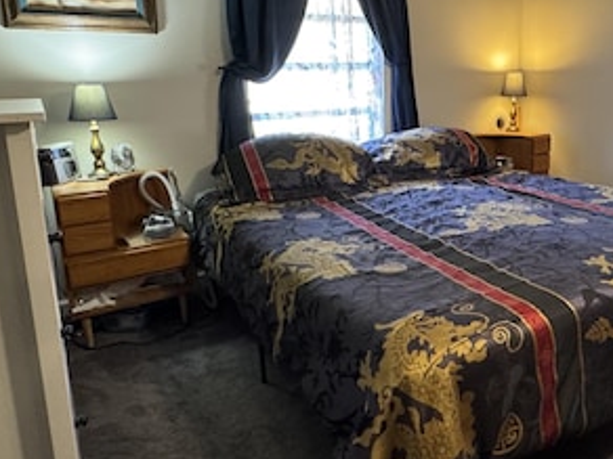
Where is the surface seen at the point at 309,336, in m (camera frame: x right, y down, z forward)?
(0.03, 0.33, 1.78)

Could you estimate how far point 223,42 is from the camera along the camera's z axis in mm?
3376

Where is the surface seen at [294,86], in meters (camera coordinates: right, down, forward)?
(-0.04, -0.98, 3.61)

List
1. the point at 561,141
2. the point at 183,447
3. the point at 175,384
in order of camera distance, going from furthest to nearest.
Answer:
the point at 561,141 → the point at 175,384 → the point at 183,447

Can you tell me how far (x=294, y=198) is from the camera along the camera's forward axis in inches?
117

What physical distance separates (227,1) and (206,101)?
2.04 ft

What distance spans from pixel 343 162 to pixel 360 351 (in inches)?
68.7

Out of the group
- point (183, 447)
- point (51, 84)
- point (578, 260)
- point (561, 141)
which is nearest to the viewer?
point (578, 260)

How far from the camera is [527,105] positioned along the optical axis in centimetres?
434

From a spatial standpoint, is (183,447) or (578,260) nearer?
(578,260)

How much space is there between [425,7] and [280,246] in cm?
258

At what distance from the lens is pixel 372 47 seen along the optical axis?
12.4 ft

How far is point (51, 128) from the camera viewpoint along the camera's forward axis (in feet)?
10.3

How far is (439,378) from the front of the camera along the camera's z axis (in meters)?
1.33

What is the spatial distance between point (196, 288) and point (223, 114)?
3.53 feet

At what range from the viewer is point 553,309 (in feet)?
4.98

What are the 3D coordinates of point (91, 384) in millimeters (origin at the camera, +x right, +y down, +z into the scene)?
(-889, 654, 2631)

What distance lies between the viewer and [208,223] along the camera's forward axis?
9.55ft

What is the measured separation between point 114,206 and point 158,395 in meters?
1.21

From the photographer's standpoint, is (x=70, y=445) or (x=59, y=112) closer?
(x=70, y=445)

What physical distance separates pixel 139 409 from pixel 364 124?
7.77 feet

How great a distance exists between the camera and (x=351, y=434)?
1.48m

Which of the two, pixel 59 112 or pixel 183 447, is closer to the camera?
pixel 183 447
